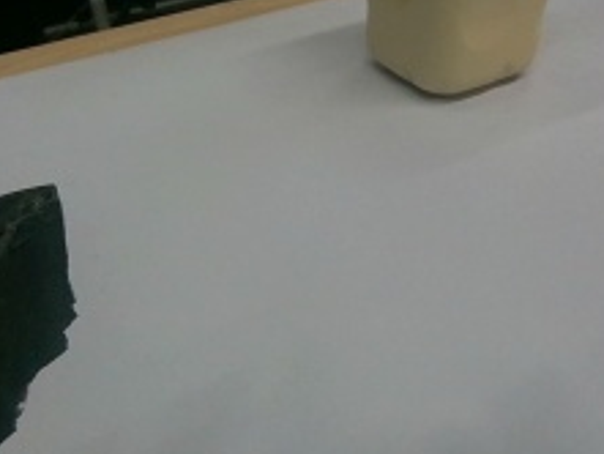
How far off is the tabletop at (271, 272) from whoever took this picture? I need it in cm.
I'd estimate 23.8 cm.

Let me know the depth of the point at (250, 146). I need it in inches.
12.1 in or so.

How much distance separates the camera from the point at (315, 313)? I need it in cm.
22.2 cm or so.

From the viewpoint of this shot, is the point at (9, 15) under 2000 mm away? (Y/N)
Y

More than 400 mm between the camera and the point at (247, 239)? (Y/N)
N

